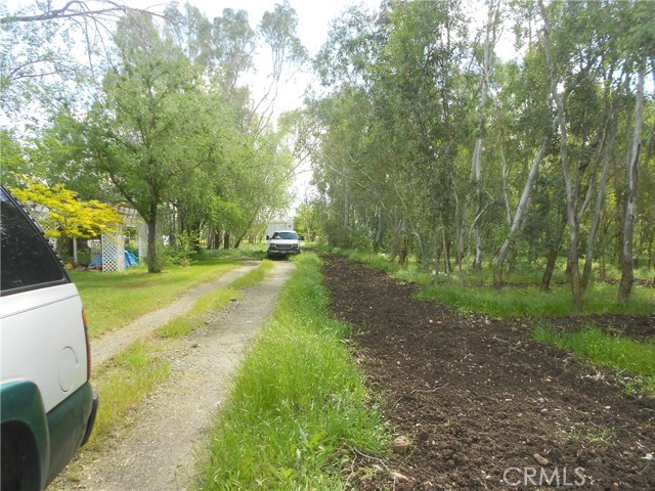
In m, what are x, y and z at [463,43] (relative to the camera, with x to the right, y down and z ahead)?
(3.68, -5.48, 9.92)

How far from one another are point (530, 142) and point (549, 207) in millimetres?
2100

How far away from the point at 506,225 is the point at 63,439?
11621 millimetres

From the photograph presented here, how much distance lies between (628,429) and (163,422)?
405cm

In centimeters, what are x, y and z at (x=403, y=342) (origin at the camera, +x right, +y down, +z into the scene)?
(117, 149, 564)

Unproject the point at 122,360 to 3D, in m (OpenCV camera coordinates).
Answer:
(-2.78, 1.56, 4.95)

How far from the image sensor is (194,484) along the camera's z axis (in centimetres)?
242

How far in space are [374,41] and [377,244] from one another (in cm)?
1519

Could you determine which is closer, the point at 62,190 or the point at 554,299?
the point at 554,299

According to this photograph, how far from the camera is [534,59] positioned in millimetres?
10203

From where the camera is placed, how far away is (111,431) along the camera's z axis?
324 cm

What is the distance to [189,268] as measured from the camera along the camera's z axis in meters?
17.5

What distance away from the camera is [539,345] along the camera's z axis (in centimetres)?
545

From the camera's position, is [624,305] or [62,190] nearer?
[624,305]

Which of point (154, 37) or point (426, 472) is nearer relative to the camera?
point (426, 472)

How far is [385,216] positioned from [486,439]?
2322cm

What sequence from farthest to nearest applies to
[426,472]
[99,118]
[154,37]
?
[99,118] > [154,37] > [426,472]

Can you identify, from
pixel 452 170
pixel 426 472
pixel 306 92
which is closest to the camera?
pixel 426 472

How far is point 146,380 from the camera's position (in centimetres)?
419

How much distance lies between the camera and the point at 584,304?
8.24m

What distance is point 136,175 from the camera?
14133 mm

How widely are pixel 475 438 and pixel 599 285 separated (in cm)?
1225

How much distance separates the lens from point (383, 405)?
336cm
